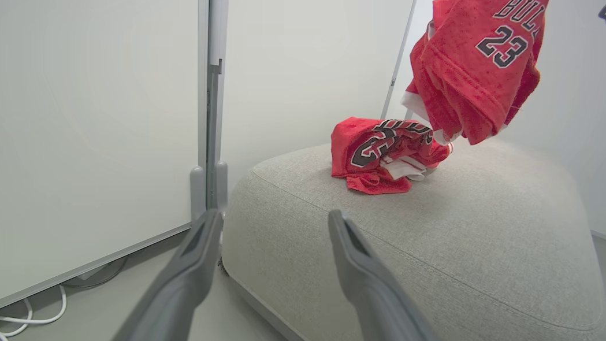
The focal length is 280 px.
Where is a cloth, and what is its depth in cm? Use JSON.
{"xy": [370, 141], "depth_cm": 40.6}
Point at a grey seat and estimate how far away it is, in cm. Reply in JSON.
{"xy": [480, 238], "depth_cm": 33.8}
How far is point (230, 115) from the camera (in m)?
0.747
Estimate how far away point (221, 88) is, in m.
0.690
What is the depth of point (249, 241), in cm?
49.5
